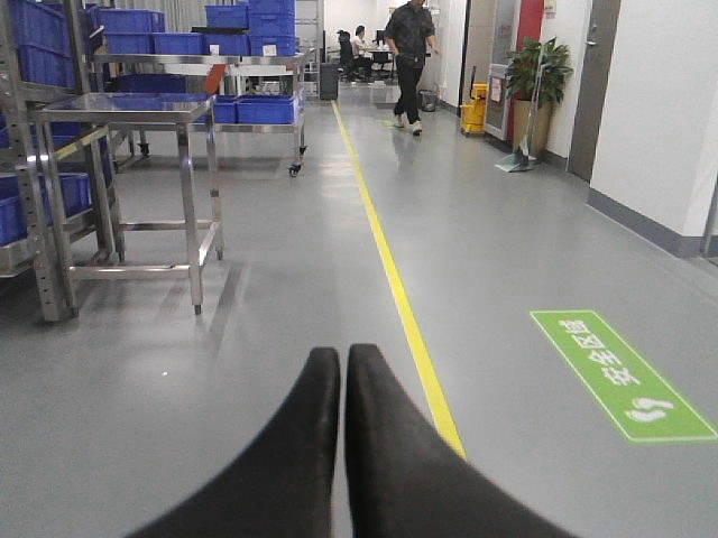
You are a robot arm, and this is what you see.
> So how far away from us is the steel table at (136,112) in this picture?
It's 185.9 centimetres away.
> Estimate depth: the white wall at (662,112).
The camera is 287.9 centimetres from the white wall at (662,112).
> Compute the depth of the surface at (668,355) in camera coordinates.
About 191.0 centimetres from the camera.
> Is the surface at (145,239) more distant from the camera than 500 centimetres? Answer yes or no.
No.
